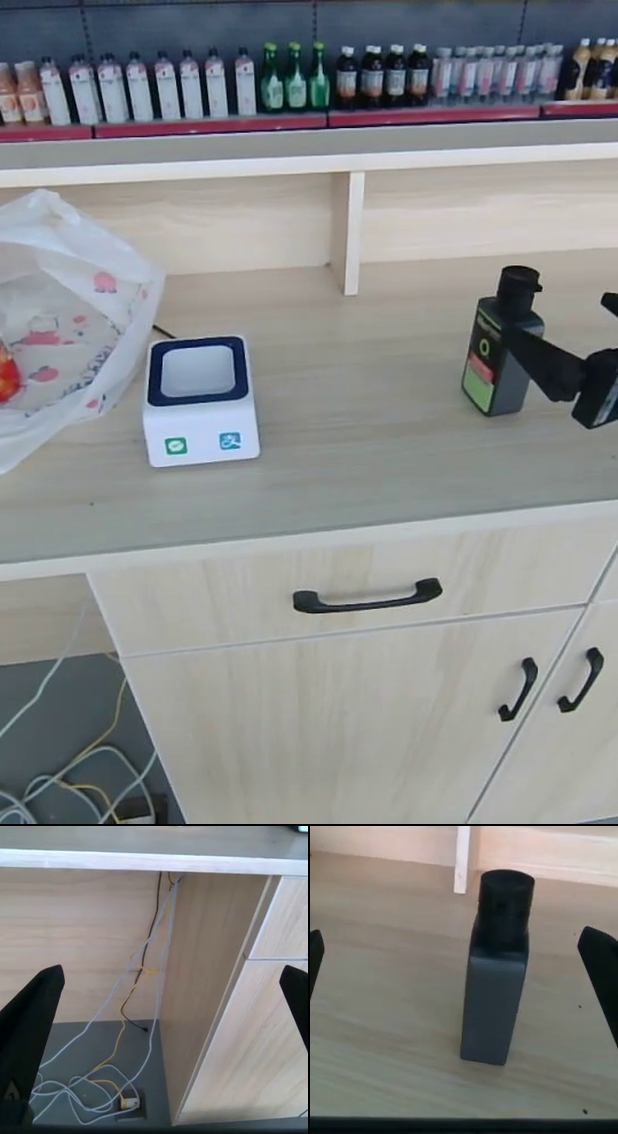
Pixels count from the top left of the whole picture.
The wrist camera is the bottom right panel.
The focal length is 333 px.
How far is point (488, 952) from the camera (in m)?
0.193
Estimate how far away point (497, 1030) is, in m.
0.221
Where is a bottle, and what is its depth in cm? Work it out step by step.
Pixel: (494, 1003)
Edges: (467, 963), (526, 970)
Size in the image = sqrt((526 - 467)^2 + (970 - 963)^2) = 59 px
True size ≈ 3.4 cm
Distance = focal length * true size / size in the image = 333 * 3.4 / 59 = 19.2 cm
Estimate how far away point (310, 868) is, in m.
0.591
